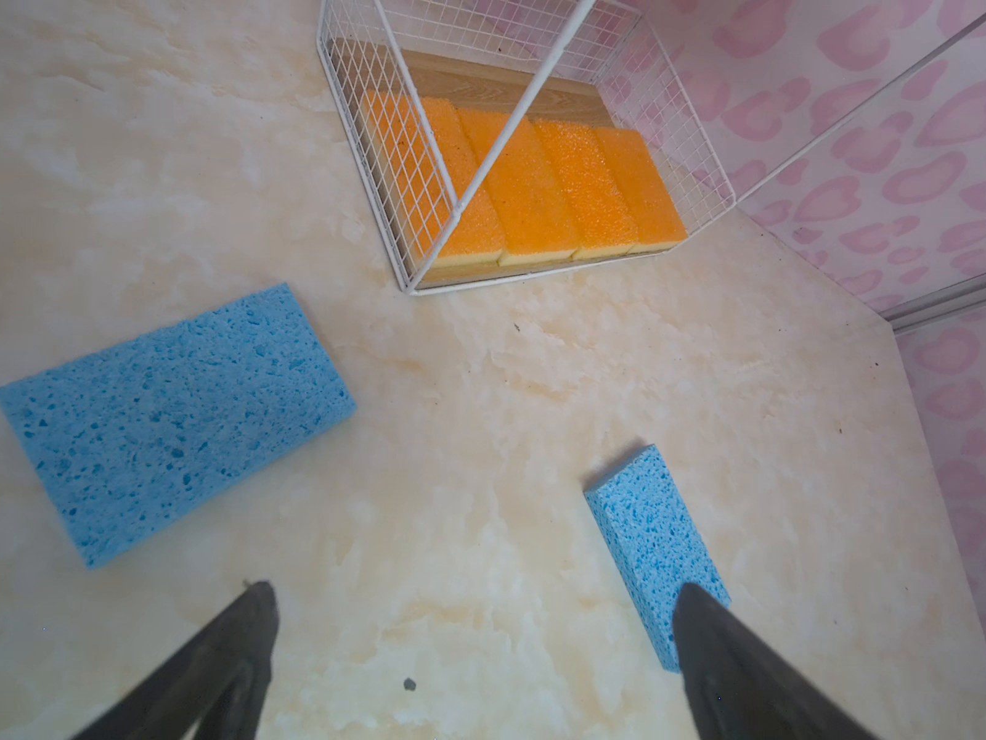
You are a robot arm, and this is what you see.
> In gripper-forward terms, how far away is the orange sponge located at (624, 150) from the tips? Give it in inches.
14.9 inches
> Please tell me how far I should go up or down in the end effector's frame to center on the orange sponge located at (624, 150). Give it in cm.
up 8.6 centimeters
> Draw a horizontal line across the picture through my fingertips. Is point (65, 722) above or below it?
below
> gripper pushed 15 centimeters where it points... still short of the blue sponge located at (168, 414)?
no
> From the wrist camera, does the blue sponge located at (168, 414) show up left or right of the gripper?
left
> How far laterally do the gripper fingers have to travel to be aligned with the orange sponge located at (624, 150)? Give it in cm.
right 15.1 centimeters
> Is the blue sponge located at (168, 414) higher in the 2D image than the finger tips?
yes
